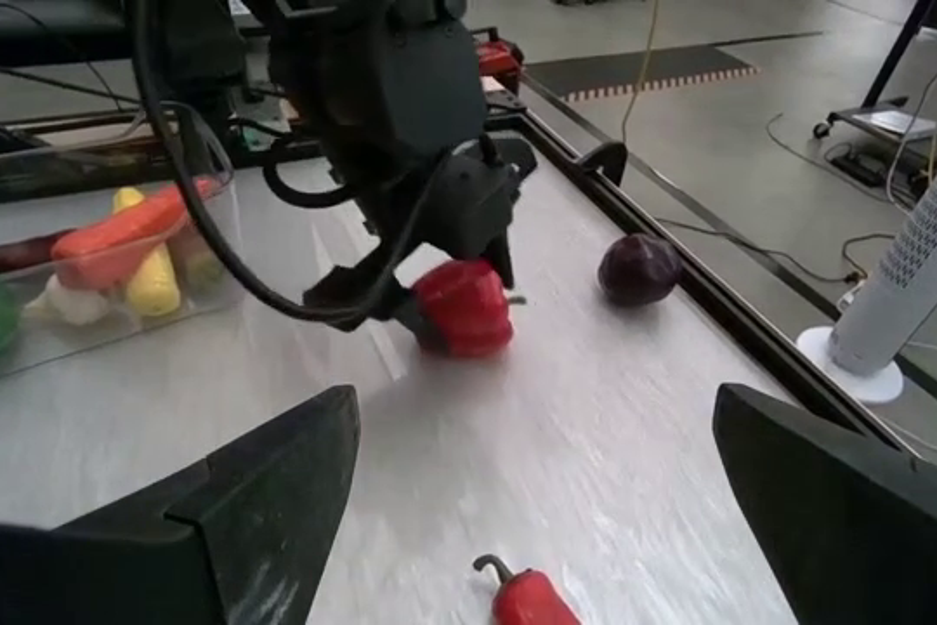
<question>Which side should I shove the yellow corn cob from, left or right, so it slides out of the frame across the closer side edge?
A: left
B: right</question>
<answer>B</answer>
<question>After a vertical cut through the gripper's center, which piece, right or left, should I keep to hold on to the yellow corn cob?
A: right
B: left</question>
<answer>B</answer>
